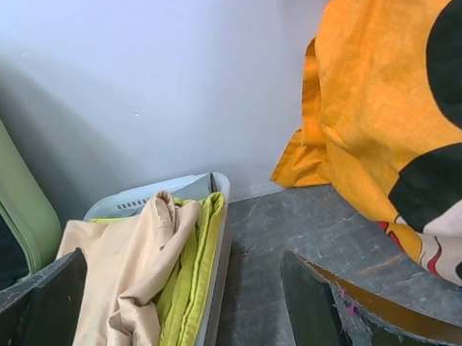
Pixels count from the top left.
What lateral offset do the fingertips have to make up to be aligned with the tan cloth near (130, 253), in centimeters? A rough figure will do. left: 7 cm
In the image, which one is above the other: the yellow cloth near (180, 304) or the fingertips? the fingertips
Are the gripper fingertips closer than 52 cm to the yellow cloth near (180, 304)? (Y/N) Y
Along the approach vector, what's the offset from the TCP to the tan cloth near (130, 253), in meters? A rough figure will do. 0.17 m
